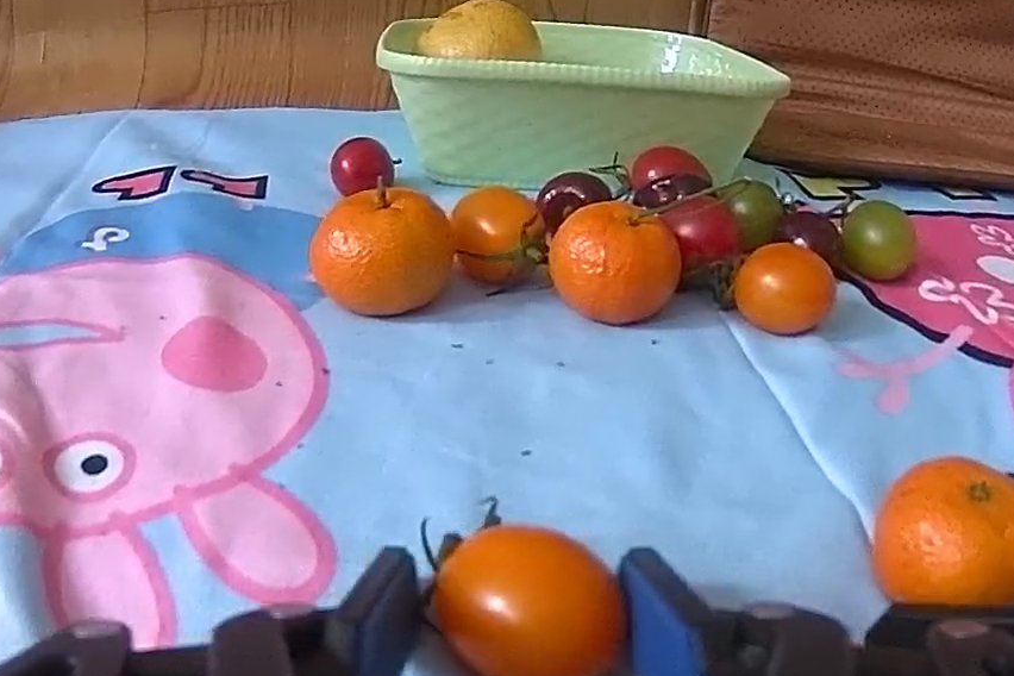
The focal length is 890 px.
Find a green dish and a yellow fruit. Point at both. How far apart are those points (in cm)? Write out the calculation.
Green dish: pixel (581, 119), depth ≈ 34.0 cm
Yellow fruit: pixel (482, 26), depth ≈ 40.7 cm
Offset in the image plane ≈ 8.0 cm
Depth offset = 40.7 − 34.0 = 6.7 cm
Distance = √(offset in the image plane² + depth offset²) = √(8.0² + 6.7²) = 10.4 cm
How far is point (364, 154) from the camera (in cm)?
33.0
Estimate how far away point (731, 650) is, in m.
0.107
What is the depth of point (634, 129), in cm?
34.5
